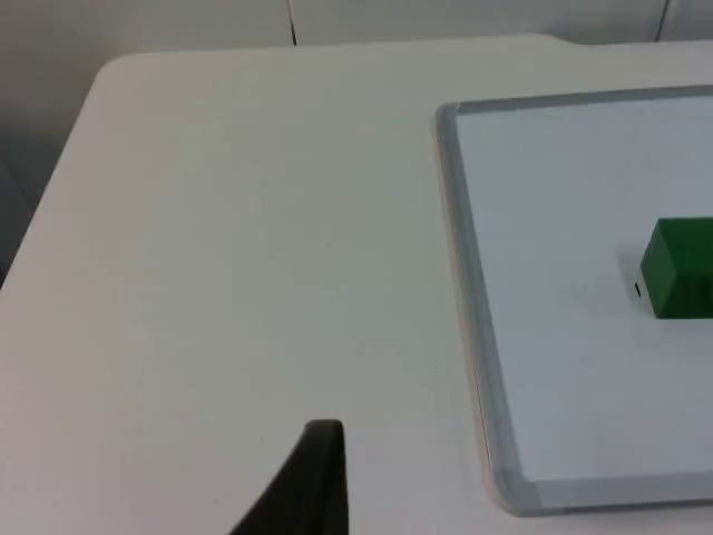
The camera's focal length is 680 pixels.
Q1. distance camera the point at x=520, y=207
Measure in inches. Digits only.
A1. 21.7

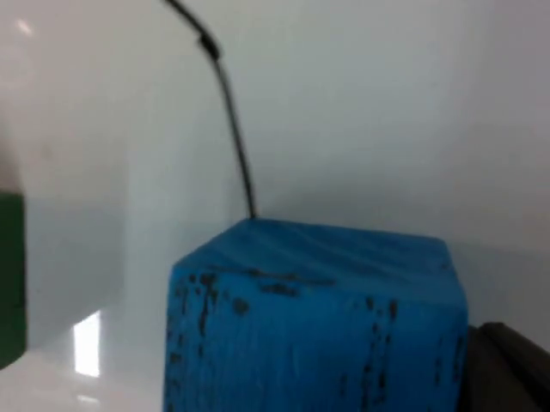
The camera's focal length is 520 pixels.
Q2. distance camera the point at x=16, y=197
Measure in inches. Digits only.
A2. 6.2

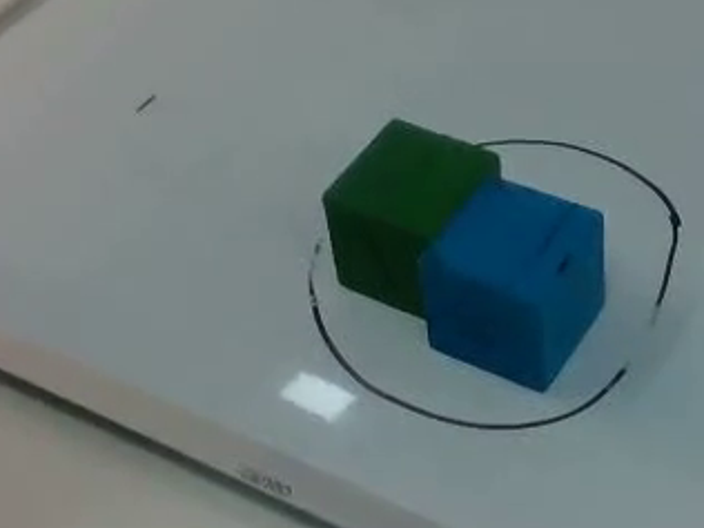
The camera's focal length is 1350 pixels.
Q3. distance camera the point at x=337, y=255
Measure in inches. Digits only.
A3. 20.5

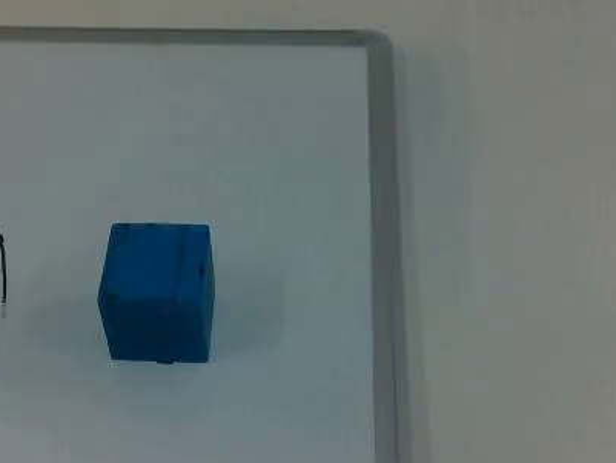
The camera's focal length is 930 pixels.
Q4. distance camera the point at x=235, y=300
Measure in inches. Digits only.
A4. 19.3

